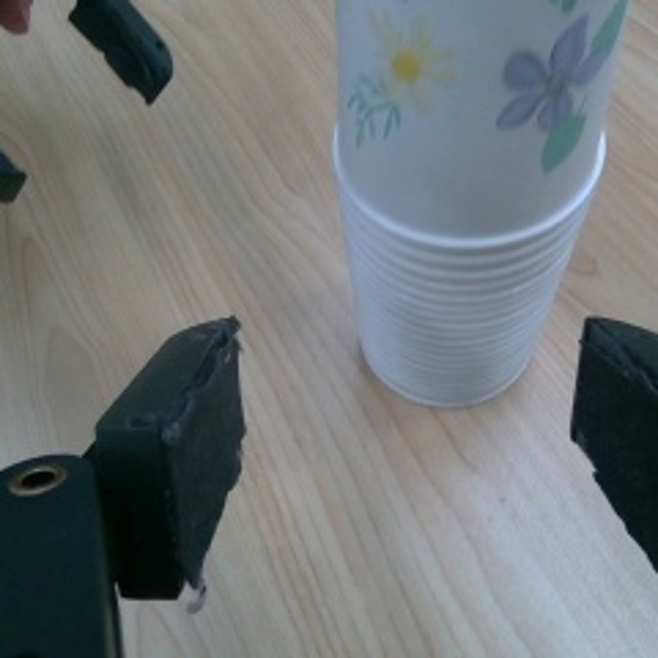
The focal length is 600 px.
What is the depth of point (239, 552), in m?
0.217
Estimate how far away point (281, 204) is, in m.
0.293
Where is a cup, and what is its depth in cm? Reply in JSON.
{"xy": [472, 75], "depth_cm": 11.1}
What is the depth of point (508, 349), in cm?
20.2
